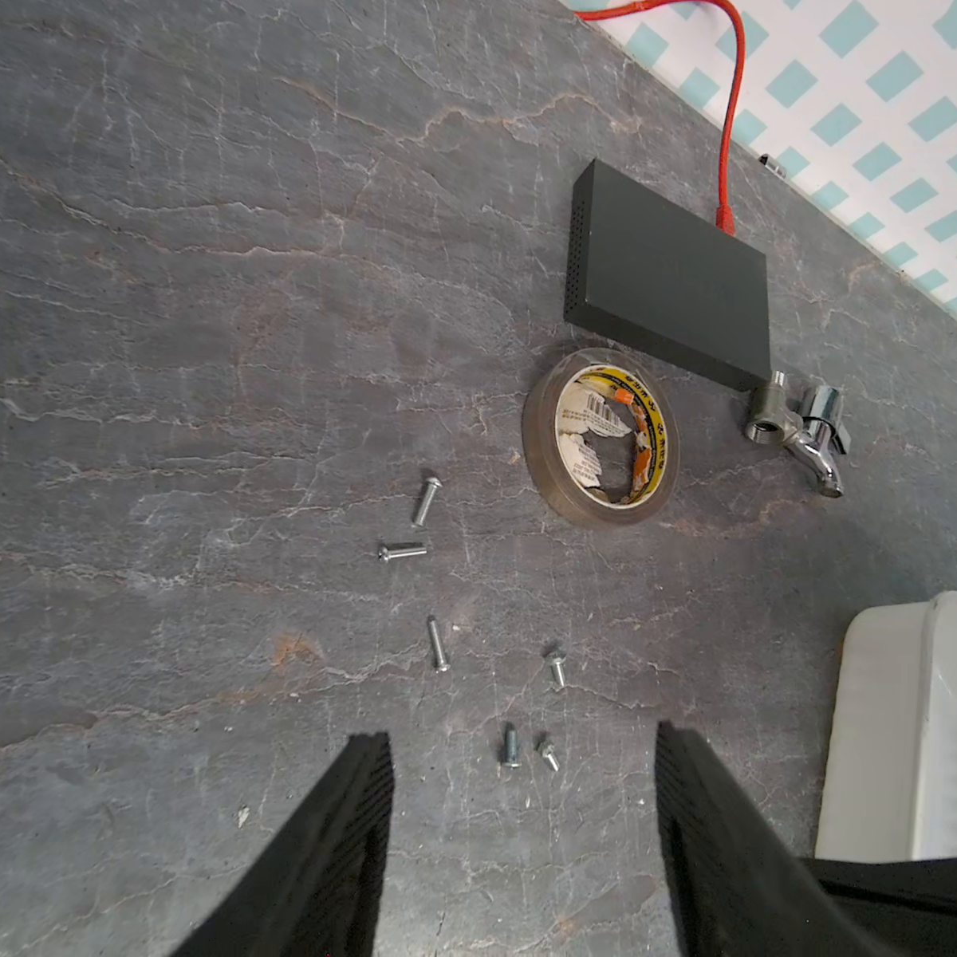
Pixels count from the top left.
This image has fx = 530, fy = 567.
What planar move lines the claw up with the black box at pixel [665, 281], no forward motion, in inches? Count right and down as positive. +3.9, -1.2
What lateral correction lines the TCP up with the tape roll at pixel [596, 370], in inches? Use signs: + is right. +1.9
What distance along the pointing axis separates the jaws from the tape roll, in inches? 9.6
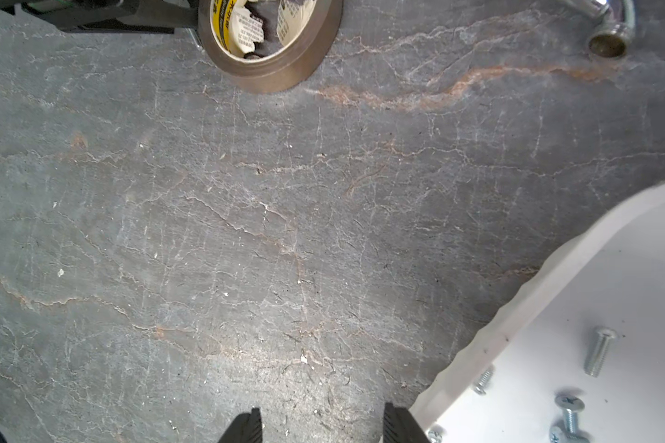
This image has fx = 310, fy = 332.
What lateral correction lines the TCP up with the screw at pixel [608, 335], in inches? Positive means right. +5.5
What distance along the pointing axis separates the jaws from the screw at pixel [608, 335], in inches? 2.3
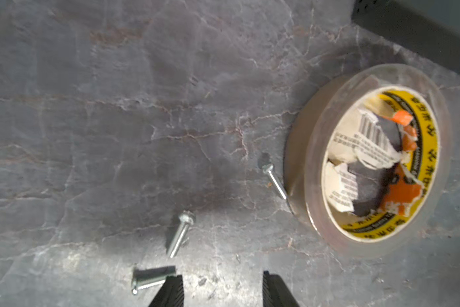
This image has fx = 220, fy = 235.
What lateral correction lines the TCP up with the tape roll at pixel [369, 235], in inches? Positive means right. +3.4
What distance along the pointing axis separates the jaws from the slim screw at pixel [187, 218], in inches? 1.1
